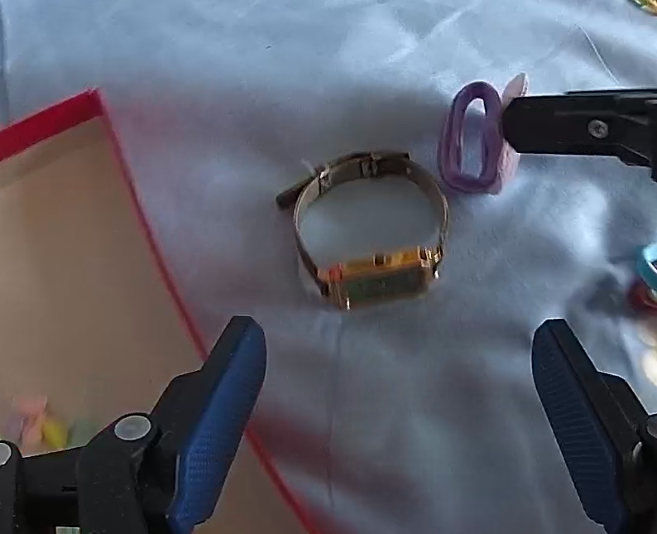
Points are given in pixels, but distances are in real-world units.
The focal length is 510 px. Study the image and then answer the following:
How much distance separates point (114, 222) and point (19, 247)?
0.147 ft

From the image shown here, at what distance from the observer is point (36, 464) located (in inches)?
3.05

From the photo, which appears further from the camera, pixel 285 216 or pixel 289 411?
pixel 285 216

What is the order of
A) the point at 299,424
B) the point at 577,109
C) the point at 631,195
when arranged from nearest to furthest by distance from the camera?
the point at 577,109
the point at 299,424
the point at 631,195

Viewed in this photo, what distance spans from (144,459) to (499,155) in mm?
150

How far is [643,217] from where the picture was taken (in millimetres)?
182

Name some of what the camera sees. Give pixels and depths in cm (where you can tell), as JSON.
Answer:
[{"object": "red tray", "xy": [125, 184]}, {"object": "watch", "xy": [373, 233], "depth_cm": 18.8}]

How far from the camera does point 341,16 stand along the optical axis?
0.23 meters

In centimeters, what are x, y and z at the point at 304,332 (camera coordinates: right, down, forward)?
(-0.9, 2.2, 17.4)

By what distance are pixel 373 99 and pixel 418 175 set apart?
4.0cm

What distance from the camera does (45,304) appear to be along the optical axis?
17.1cm

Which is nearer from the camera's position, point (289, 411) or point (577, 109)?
point (577, 109)

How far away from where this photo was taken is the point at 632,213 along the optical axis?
183 mm

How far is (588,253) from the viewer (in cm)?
17.8

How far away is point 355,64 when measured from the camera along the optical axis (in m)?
0.21

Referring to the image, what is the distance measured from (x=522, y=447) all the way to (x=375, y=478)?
0.05 m

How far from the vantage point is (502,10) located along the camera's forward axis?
9.02 inches

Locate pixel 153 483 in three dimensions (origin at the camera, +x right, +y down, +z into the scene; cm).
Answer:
(-2.9, 3.5, 7.4)
